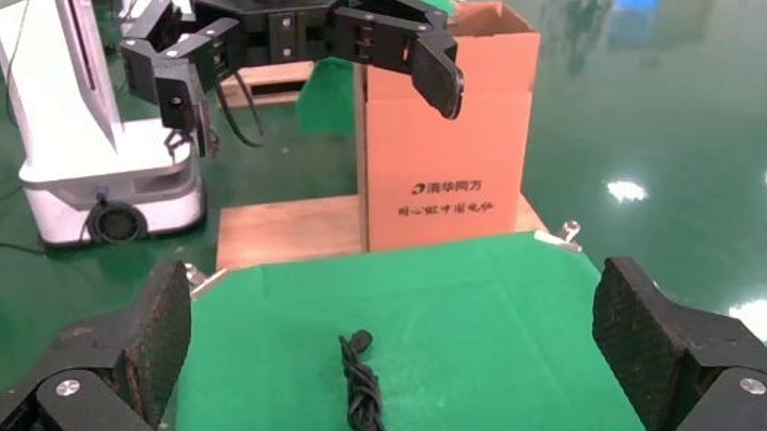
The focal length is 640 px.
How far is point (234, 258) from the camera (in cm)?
195.9
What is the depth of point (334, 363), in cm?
78.1
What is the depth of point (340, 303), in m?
0.871
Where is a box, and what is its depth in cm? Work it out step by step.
Pixel: (439, 163)
Edge pixels: (357, 127), (527, 123)
Span in pixels = √((527 − 357)² + (127 − 123)²) = 170 px
True span ≈ 38.9 cm
Distance = focal length × true span ÷ span in pixels = 640 × 38.9 ÷ 170 = 146.4 cm
